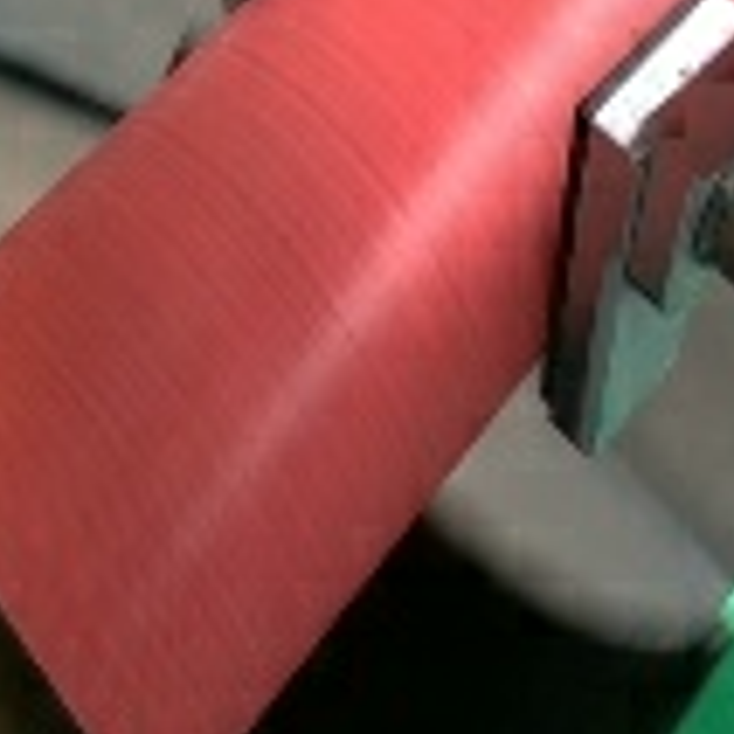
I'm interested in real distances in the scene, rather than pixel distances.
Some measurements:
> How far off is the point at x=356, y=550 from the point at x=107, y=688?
Roughly 1.1 inches
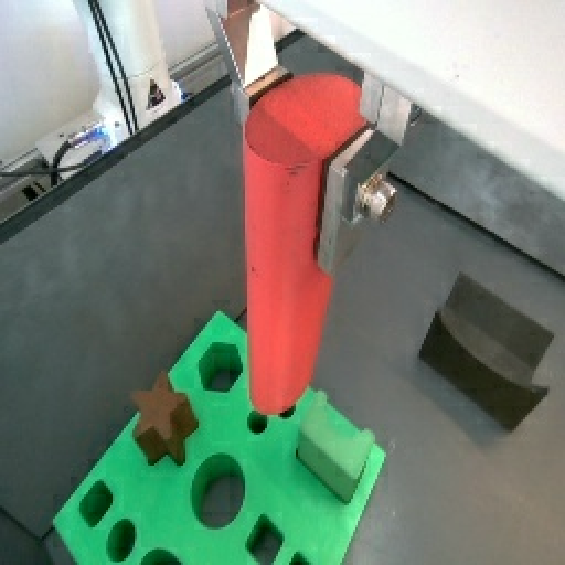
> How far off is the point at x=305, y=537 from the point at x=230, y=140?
Roughly 14.8 inches
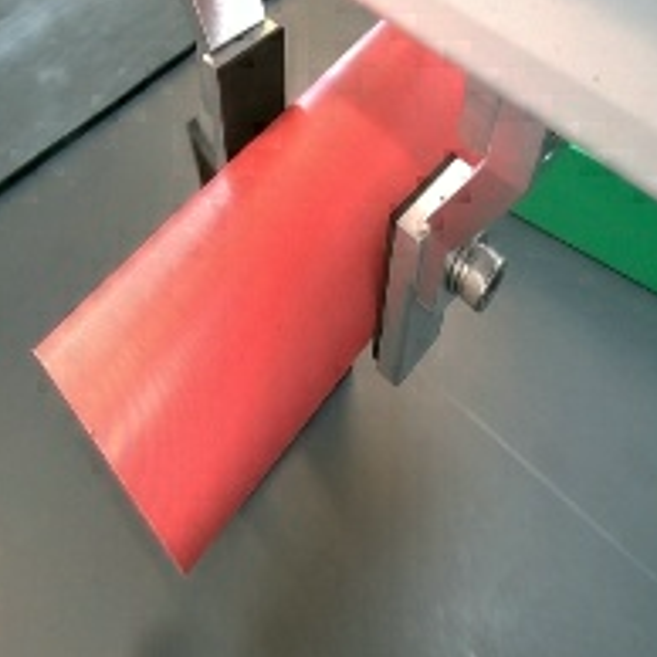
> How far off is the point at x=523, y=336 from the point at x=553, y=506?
Roughly 3.1 inches
